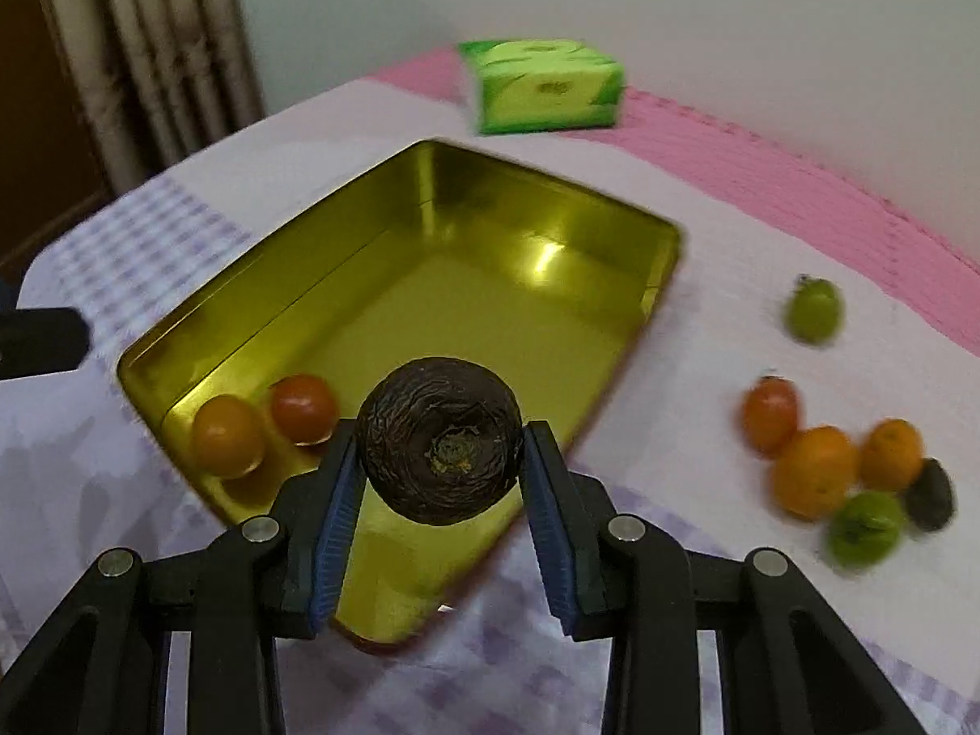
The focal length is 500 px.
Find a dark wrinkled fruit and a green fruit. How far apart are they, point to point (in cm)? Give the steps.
Dark wrinkled fruit: at (437, 433), depth ≈ 10.6 cm
Green fruit: at (815, 312), depth ≈ 21.7 cm
Difference across the image ≈ 20.7 cm
Depth difference = 21.7 - 10.6 = 11.1 cm
Straight-line distance = √(difference across the image² + depth difference²) = √(20.7² + 11.1²) = 23.5 cm
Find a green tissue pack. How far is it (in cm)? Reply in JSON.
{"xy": [523, 86], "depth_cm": 37.2}
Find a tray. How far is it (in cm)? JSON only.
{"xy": [523, 272], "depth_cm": 27.8}
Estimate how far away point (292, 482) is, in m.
0.092
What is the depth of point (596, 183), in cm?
34.2
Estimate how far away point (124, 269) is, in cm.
31.3
